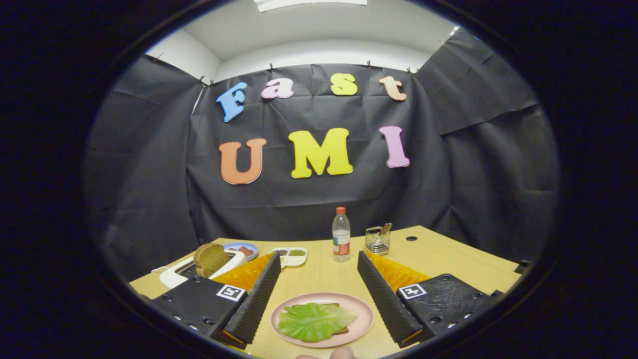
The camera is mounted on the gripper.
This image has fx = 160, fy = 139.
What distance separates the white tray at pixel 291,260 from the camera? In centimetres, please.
About 53.2 cm.
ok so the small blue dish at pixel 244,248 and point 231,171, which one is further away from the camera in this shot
Point 231,171.
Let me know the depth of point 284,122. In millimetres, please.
About 922 mm.
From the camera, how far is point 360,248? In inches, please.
About 25.1 in.
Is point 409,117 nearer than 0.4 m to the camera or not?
No.
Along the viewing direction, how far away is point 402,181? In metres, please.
About 0.957 m.
